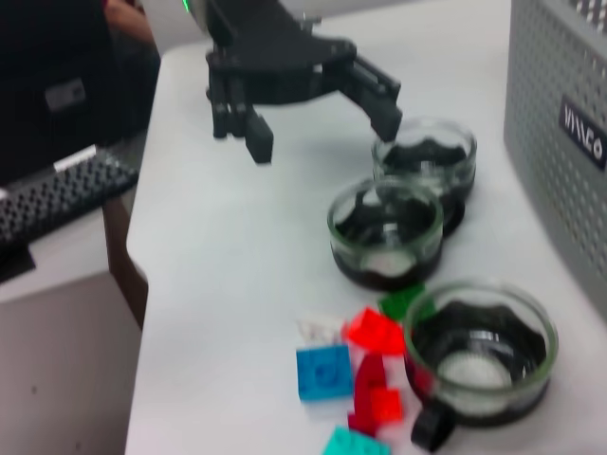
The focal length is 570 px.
For this image, determine the depth of point <200, 414>.
Options: 13.3 inches | 29.0 inches
13.3 inches
how much deeper in the frame is point <126, 275> than point <464, 28>
Options: 6.0 inches | 2.9 inches
6.0 inches
What's the distance between point <126, 275> and point <33, 181>?
Options: 19.3 inches | 9.3 inches
9.3 inches
Now find how far point <263, 279> is from point <464, 28>.
Options: 16.6 inches | 9.9 inches | 28.0 inches
16.6 inches
